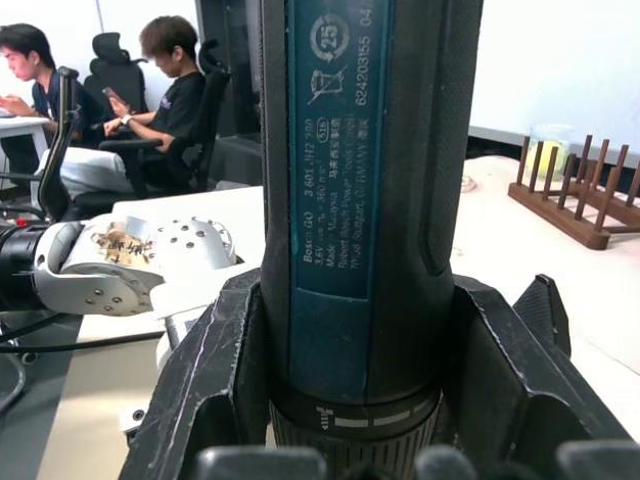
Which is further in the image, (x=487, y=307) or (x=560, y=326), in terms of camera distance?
(x=560, y=326)

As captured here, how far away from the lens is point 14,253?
0.819ft

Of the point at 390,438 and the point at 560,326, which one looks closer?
the point at 390,438

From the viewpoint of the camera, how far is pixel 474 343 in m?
0.07

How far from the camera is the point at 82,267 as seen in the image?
0.789 feet

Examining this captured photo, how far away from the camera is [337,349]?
0.07 meters

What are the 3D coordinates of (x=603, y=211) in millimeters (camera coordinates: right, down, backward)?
(340, -34, -474)

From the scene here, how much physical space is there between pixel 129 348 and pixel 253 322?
0.30 meters

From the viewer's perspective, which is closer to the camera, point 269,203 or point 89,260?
point 269,203

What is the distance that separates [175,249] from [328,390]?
0.20 metres

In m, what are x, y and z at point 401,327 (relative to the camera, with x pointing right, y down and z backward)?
(0.014, 0.015, -0.068)

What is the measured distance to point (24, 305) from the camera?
265 mm

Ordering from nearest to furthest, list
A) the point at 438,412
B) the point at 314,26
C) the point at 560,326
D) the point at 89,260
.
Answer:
the point at 314,26
the point at 438,412
the point at 560,326
the point at 89,260

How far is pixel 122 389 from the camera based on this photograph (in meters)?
0.29

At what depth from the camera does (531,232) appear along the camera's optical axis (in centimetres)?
51.6

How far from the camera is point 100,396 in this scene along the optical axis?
0.28 metres

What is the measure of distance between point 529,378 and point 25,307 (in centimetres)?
31.1

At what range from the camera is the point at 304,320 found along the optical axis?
0.228ft

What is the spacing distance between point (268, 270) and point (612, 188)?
0.56m

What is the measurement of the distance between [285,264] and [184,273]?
18.8 cm

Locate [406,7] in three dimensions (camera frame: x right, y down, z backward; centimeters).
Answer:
(1.2, -3.2, -5.5)

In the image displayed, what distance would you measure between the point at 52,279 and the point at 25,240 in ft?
0.12

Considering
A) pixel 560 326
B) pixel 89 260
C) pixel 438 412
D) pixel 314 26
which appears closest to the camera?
pixel 314 26
